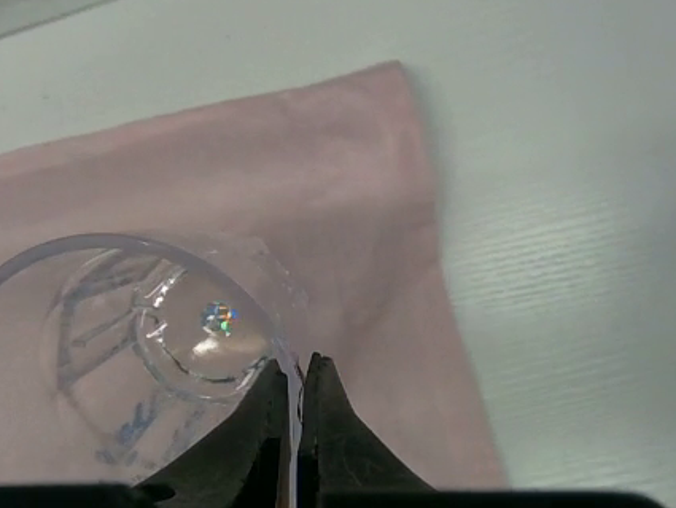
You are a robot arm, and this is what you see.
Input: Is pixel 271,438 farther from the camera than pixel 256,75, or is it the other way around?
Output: Pixel 256,75.
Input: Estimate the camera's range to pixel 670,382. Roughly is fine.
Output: 27 centimeters.
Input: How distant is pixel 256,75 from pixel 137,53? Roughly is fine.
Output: 6 centimeters.
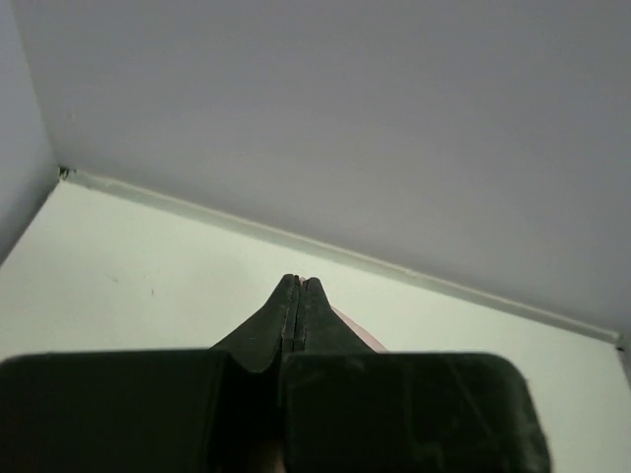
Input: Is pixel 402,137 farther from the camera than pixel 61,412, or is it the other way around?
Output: Pixel 402,137.
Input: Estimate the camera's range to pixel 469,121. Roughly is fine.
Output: 45 centimeters.
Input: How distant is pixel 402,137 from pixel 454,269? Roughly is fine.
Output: 32 centimeters.
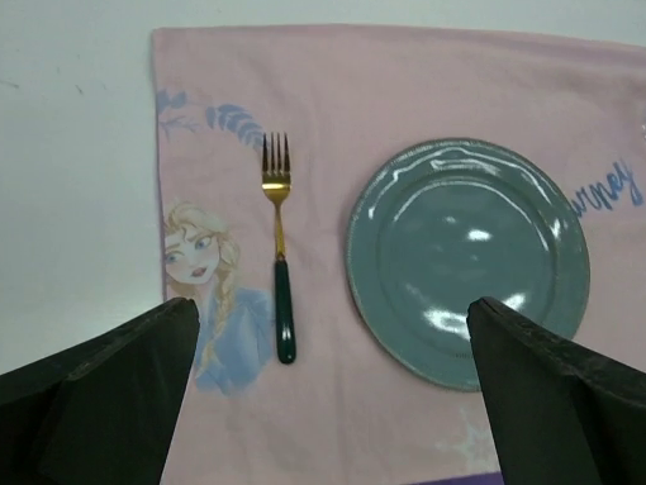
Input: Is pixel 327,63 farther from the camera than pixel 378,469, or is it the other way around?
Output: Pixel 327,63.
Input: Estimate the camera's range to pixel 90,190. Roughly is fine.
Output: 41 centimeters.
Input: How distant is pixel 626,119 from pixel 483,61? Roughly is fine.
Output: 16 centimeters.
